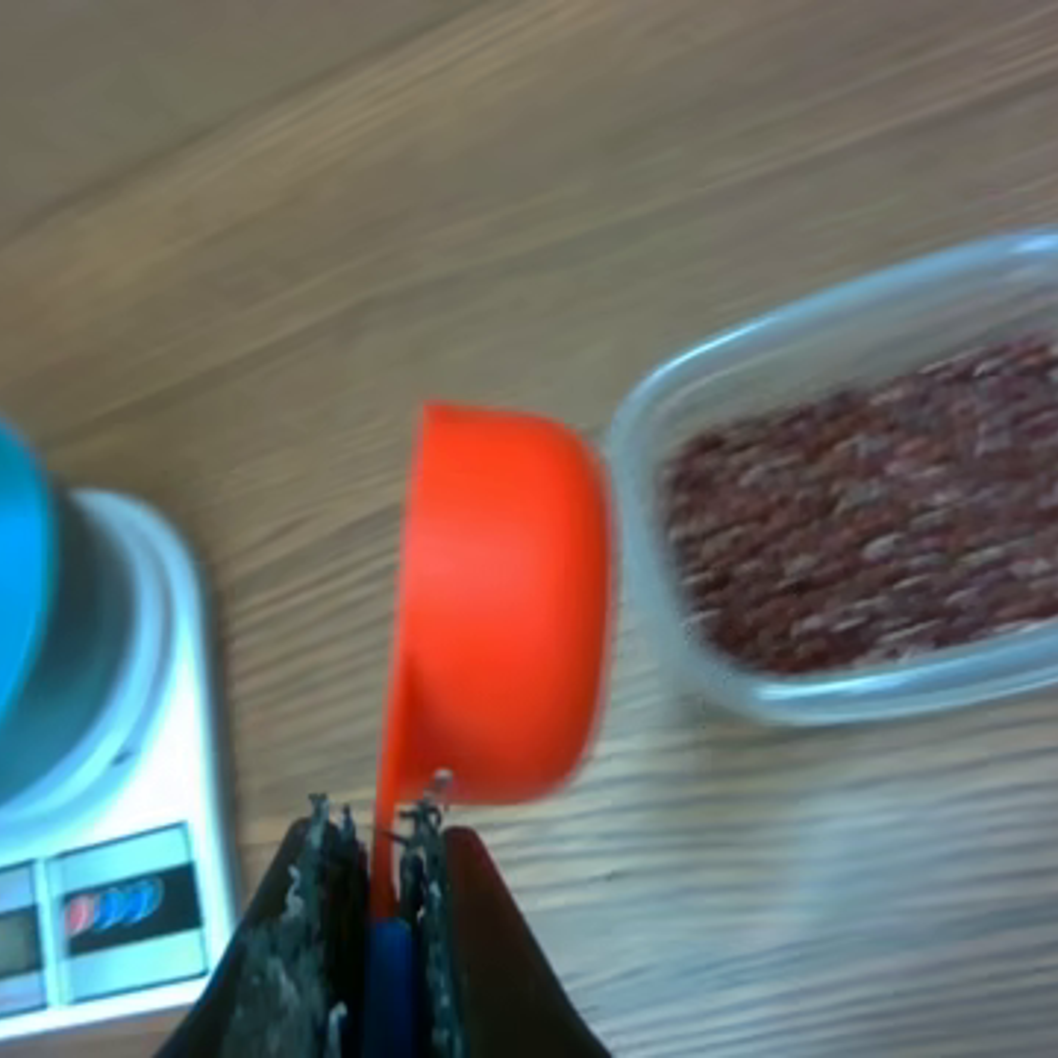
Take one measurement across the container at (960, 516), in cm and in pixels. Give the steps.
Physical size ≈ 12.1 cm
Endpoints: (880, 274), (1019, 693)
Size in the image = √((1019 − 880)² + (693 − 274)²) = 441 px
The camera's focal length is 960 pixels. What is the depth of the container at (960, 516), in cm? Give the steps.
Depth = focal length × physical size ÷ size in the image = 960 × 12.1 ÷ 441 = 26.3 cm
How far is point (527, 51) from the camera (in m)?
0.458
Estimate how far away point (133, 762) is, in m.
0.375
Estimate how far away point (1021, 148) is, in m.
0.347
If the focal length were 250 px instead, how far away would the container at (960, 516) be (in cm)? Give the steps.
Depth = focal length × physical size ÷ size in the image = 250 × 12.1 ÷ 441 = 6.9 cm
